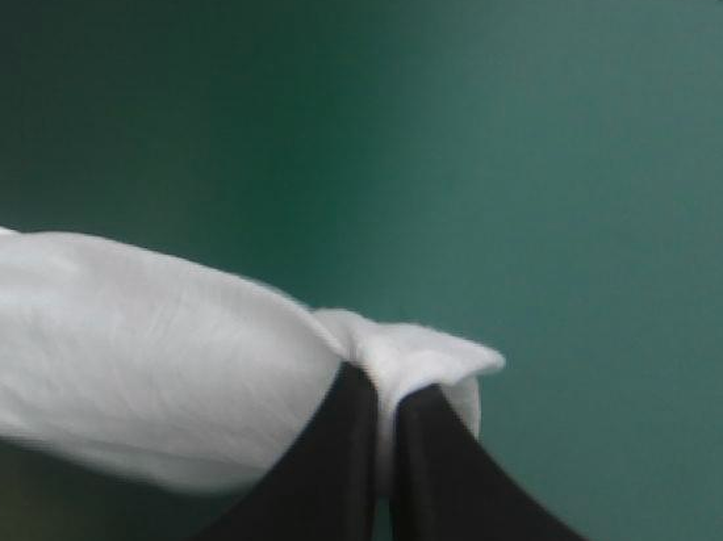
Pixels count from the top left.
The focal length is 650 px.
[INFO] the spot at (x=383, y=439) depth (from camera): 0.105 m
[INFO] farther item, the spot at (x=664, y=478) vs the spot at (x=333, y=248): the spot at (x=333, y=248)
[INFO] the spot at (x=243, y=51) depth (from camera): 0.627 m
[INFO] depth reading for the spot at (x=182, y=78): 0.620 m
